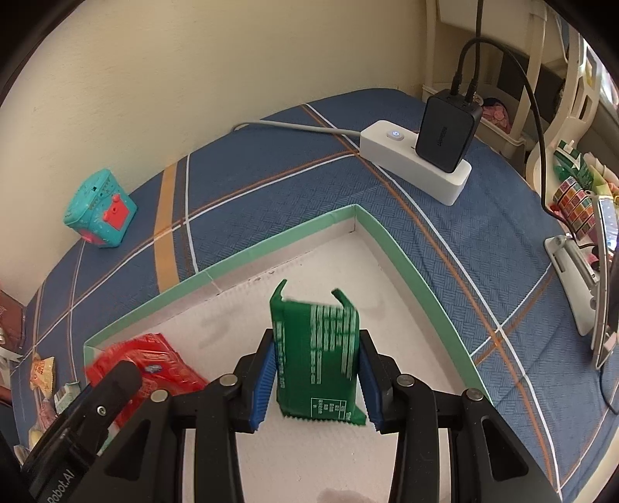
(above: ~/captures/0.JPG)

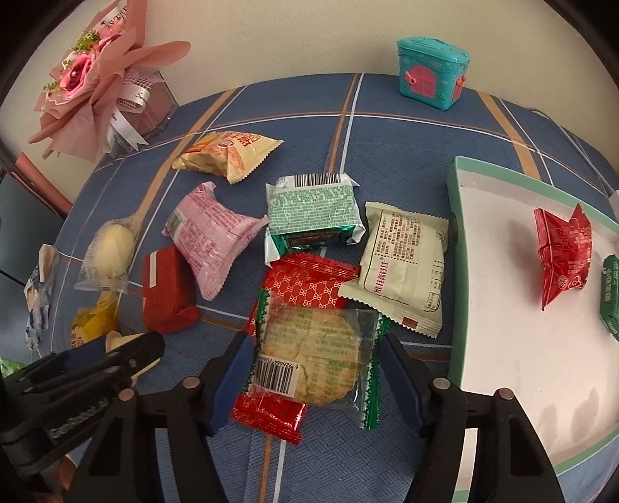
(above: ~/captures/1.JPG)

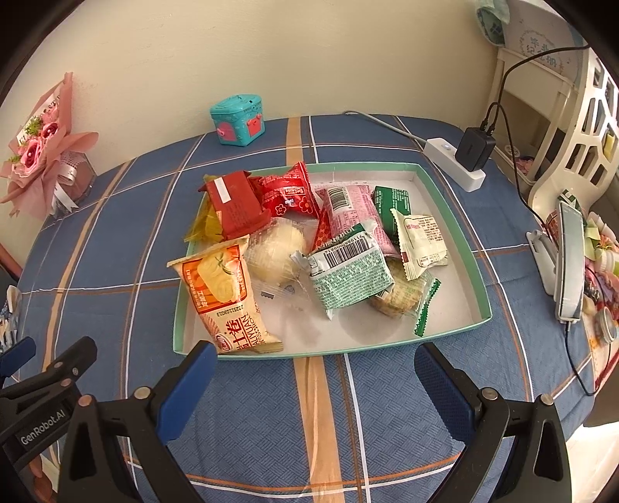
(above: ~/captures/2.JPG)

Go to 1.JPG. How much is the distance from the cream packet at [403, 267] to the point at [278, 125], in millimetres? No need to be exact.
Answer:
211mm
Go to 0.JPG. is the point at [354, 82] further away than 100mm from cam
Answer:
yep
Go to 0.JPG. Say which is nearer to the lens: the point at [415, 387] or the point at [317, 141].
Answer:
the point at [415, 387]
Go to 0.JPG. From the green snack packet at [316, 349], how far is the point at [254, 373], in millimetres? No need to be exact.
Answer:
33mm
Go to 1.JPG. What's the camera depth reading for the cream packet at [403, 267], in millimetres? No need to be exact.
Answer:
131mm
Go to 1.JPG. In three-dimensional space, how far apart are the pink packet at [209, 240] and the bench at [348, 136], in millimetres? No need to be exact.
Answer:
163mm
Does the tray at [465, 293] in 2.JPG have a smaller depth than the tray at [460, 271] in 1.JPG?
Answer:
nope
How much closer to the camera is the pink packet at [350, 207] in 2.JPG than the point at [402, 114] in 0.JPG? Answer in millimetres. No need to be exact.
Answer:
59mm
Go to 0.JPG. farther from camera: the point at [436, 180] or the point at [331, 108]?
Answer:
the point at [331, 108]
